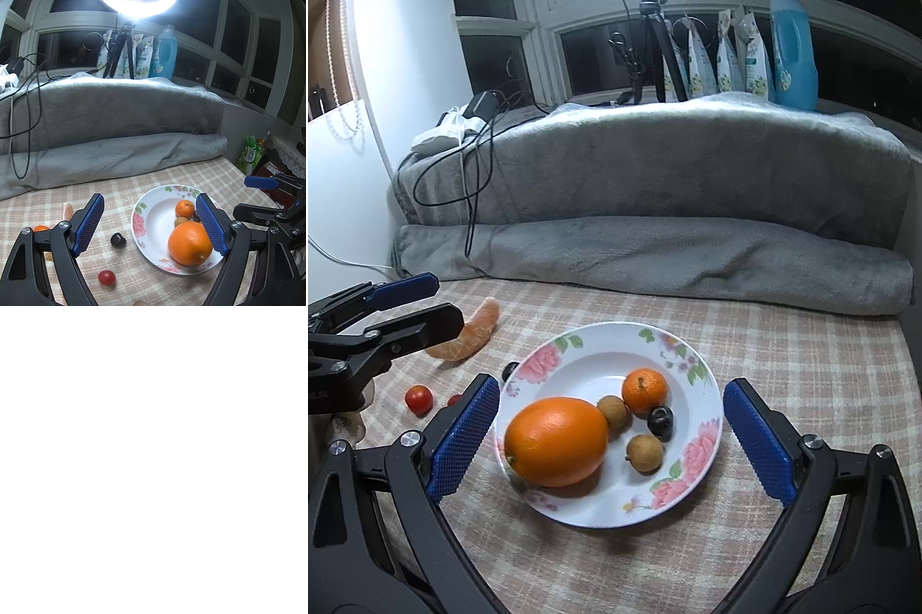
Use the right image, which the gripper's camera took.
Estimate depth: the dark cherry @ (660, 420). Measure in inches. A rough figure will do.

It's roughly 8 inches from the lens.

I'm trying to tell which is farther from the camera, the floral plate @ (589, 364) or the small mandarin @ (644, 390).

The floral plate is the more distant one.

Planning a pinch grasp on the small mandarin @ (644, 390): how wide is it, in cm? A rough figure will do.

4 centimeters wide.

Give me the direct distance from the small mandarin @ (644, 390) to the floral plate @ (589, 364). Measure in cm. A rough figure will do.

About 7 centimeters apart.

